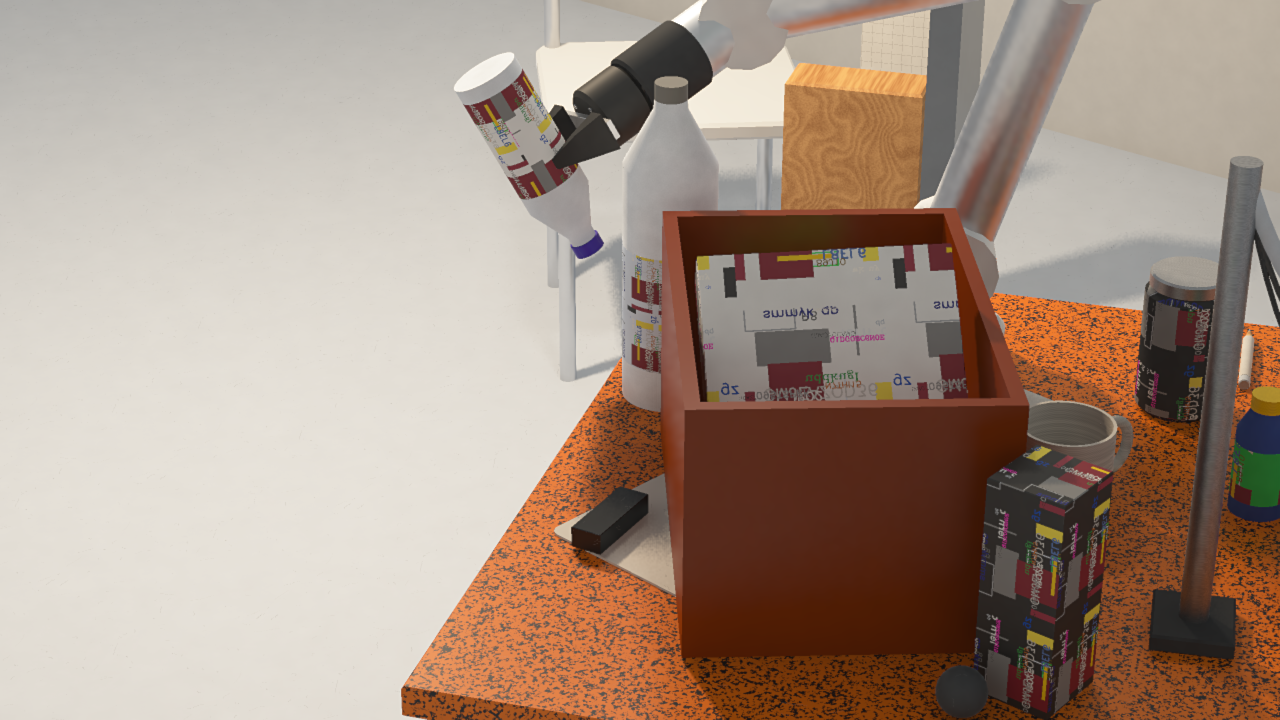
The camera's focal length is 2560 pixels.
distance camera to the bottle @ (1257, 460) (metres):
2.19
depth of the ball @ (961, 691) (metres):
1.93
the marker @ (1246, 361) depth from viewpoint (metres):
2.47
